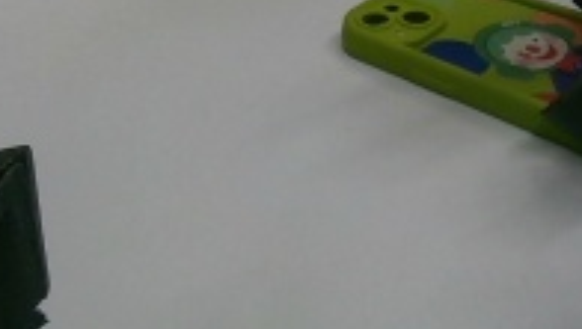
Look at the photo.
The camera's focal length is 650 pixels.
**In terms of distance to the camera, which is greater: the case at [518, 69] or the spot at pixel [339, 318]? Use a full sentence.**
Depth comparison of the case at [518, 69] and the spot at pixel [339, 318]: the farther is the case at [518, 69].

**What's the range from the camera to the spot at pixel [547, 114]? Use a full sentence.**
The spot at pixel [547, 114] sits 219 millimetres from the camera.

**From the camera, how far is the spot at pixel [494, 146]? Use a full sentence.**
The estimated depth of the spot at pixel [494, 146] from the camera is 239 millimetres.

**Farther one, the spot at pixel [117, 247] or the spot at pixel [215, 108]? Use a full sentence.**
Of the spot at pixel [117, 247] and the spot at pixel [215, 108], the camera is farther from the spot at pixel [215, 108].

